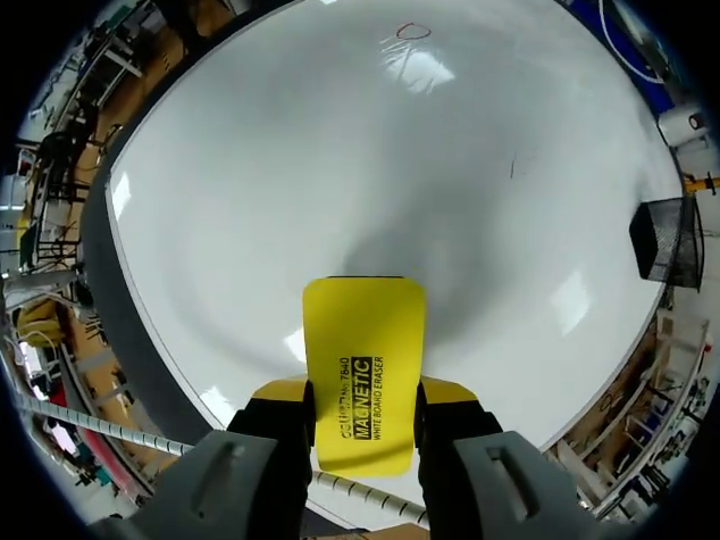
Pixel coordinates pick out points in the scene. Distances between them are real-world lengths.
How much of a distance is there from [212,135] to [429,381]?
0.230 metres

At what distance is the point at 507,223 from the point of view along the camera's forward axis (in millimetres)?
139

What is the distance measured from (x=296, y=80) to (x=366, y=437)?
0.239 metres

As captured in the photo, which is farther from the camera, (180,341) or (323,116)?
(180,341)

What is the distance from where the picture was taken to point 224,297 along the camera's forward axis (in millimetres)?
157

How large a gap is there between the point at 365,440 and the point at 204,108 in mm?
278

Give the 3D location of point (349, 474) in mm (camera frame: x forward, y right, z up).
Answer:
(83, -6, -97)

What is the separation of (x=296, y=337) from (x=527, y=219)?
0.182 meters

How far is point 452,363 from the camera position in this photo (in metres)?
0.147

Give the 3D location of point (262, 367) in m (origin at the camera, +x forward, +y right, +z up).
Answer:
(0.158, -0.073, -0.072)

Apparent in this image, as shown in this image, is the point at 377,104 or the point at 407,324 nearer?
the point at 407,324

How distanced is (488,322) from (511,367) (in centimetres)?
4.7

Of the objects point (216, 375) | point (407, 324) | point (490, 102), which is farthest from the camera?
point (216, 375)

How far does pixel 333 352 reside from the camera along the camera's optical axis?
3.39 inches

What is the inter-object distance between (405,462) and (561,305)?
0.161 m

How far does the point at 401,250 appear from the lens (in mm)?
146

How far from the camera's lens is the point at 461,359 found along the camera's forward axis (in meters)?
0.146

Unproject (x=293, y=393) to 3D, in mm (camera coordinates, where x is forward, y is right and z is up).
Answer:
(77, -25, -45)

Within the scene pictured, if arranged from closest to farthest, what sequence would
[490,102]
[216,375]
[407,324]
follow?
[407,324], [490,102], [216,375]

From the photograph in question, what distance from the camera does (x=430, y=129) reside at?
0.457 ft

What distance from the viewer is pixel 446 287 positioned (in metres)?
0.145

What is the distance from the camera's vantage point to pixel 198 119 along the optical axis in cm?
15.2
